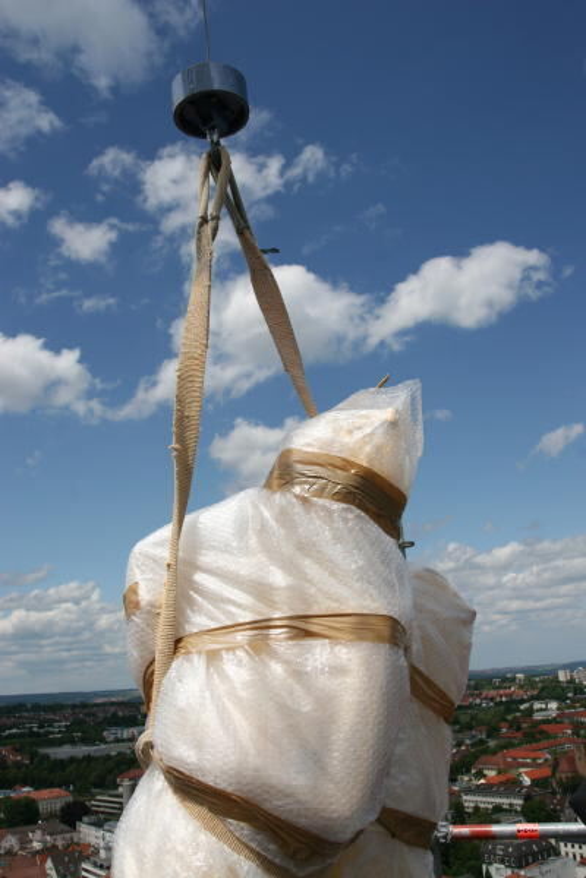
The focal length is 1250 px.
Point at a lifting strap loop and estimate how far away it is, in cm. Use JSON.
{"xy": [198, 375], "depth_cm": 370.8}
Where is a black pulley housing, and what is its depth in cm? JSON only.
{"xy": [210, 100], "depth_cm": 412.1}
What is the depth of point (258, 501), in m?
3.557
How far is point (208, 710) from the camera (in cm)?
324.4
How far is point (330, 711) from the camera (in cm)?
322.4
